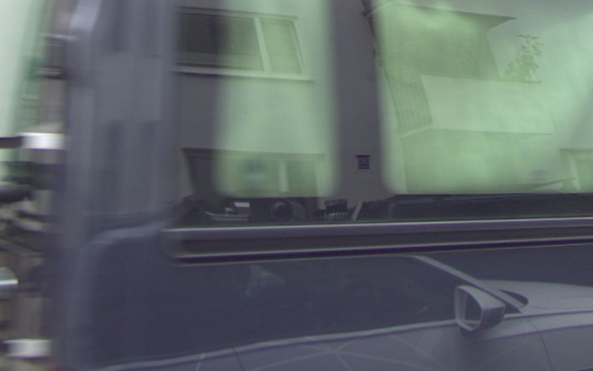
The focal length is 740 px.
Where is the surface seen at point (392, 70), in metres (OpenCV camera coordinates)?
(0.19, -0.22, 1.48)

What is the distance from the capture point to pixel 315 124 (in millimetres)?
1412

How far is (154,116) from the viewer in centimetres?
115

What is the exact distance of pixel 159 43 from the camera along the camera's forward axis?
47.5 inches

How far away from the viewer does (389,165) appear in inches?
56.4

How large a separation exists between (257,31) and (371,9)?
22 cm

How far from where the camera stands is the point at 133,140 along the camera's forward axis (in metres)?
1.18

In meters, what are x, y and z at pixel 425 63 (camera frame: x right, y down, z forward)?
(0.26, -0.24, 1.51)

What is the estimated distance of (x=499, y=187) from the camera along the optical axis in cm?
156

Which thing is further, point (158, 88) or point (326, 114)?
point (326, 114)

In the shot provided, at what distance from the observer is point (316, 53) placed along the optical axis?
1385 millimetres

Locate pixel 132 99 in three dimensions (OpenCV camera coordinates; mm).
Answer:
(-256, -129, 1139)

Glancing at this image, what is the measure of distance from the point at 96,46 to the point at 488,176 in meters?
0.87

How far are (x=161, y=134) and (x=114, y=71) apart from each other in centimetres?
12

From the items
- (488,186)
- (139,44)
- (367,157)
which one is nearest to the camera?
(139,44)

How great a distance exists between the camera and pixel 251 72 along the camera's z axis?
1.33 meters

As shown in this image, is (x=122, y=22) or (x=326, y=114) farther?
(x=326, y=114)

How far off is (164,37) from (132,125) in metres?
0.15

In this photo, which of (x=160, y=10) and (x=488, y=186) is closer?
(x=160, y=10)

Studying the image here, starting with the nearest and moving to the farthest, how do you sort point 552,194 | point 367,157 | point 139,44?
point 139,44 → point 367,157 → point 552,194

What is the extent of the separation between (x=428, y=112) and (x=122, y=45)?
680mm

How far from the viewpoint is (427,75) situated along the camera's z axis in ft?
5.34

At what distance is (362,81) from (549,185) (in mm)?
467
